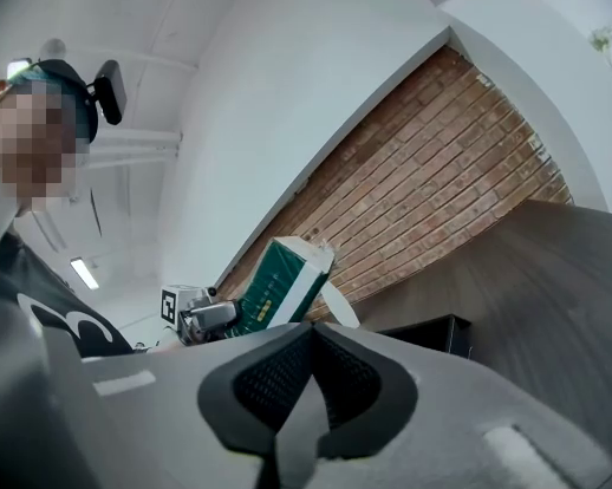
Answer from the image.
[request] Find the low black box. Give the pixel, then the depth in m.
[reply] (x=436, y=334), 0.259 metres
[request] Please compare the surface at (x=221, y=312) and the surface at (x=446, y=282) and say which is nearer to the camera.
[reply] The surface at (x=221, y=312)
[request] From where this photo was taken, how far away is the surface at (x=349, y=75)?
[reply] 0.529 metres
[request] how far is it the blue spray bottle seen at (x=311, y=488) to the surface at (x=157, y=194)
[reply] The camera can't see the blue spray bottle from here.
